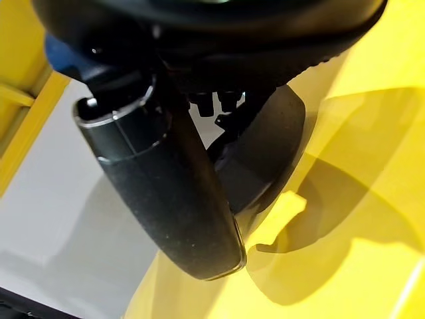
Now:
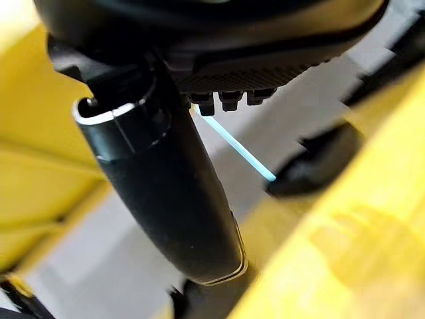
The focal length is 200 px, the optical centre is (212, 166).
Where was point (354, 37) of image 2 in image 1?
on the gripper
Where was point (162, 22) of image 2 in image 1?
on the gripper
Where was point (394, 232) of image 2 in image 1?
out of view
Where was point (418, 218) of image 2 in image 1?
out of view
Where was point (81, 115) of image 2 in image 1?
on the gripper
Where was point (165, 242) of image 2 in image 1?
on the gripper
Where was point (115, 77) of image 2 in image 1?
on the gripper
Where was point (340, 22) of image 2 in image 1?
on the gripper
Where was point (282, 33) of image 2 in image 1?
on the gripper
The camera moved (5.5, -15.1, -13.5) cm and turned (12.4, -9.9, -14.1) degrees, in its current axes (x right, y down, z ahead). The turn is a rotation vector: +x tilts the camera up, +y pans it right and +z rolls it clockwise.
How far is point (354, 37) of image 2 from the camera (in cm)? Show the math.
Match in image 1: it moves with the camera, so can't triangulate
Depth ≈ 4.4 cm
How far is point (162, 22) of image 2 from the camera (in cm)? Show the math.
Match in image 1: it moves with the camera, so can't triangulate
Depth ≈ 3.8 cm
